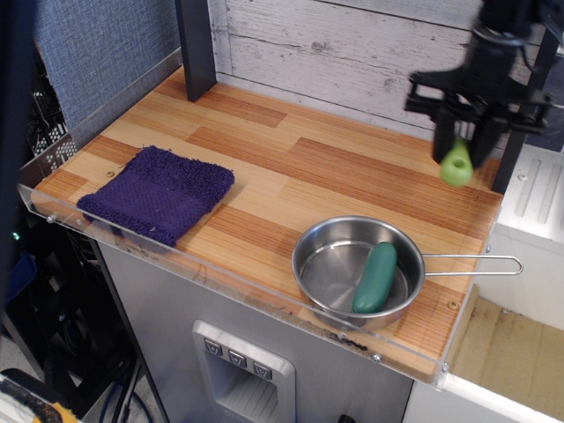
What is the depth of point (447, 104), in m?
0.40
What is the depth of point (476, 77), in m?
0.37
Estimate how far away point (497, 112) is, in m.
0.39
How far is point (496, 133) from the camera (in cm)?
39.5
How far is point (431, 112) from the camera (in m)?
0.41
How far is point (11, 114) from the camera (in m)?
0.14
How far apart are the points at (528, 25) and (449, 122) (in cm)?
8.2
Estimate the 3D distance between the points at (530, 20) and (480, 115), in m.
0.08
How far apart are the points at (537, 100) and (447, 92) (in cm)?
6.2
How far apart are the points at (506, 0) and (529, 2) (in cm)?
1.3
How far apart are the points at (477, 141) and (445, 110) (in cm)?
4.2
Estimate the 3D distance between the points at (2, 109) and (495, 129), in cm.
34.6
